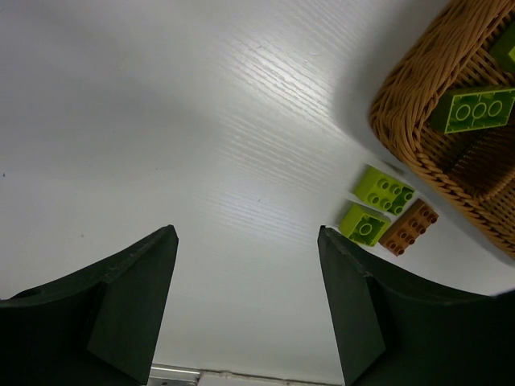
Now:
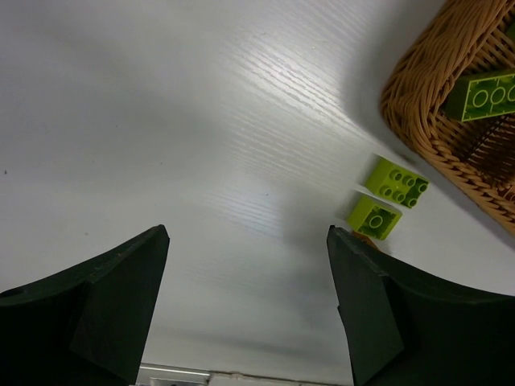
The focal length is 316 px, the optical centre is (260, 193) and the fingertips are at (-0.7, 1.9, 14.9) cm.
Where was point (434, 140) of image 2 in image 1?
[418, 153]
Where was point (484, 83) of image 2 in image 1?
[466, 98]
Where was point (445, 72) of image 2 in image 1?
[430, 90]
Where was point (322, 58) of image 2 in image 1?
[314, 70]
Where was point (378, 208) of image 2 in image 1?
[368, 216]
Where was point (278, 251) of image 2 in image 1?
[271, 254]
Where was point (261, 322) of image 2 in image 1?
[253, 322]
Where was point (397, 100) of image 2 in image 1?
[385, 113]
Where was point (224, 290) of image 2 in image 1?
[218, 291]
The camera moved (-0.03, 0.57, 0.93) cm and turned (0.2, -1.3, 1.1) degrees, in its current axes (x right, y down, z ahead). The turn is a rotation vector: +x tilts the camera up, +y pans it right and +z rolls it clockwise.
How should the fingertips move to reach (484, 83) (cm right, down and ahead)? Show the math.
In image 1: (466, 98)
Lens distortion: small
With the camera's turn undone = (466, 98) rotated by (-0.2, 1.3, -1.1) degrees = (474, 94)
Disparity in y = 94 - 83 = 11 px
Pixels from centre = 94 - 193 = -99 px
Depth = (focal length * move down - pixels from centre * move ahead) / disparity = (316 * 0.57 - (-99) * 0.93) / 11 = (180.12 - (-92.07)) / 11 = 272.19 / 11 = 24.7 cm
Right of the camera ≈ 17.7 cm
Down from the camera ≈ -8.7 cm
Offset = (right, down, depth) - fingertips = (17.7, -8.7, 24.7) - (-0.7, 1.9, 14.9) = (18.4, -10.6, 9.8) cm
Between the fingers? no
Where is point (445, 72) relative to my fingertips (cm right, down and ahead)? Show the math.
In image 1: (430, 90)
Lens distortion: small
With the camera's turn undone = (430, 90) rotated by (-0.2, 1.3, -1.1) degrees = (437, 87)
Disparity in y = 87 - 72 = 15 px
Pixels from centre = 87 - 193 = -106 px
Depth = (focal length * move down - pixels from centre * move ahead) / disparity = (316 * 0.57 - (-106) * 0.93) / 15 = (180.12 - (-98.58)) / 15 = 278.7 / 15 = 18.6 cm
Right of the camera = (x - centre x) * depth / focal length = (445 - 260) * 18.6 / 316 = 10.9 cm
Down from the camera = (y - centre y) * depth / focal length = (72 - 193) * 18.6 / 316 = -7.1 cm
Offset = (right, down, depth) - fingertips = (10.9, -7.1, 18.6) - (-0.7, 1.9, 14.9) = (11.6, -9.0, 3.7) cm
Between the fingers? no
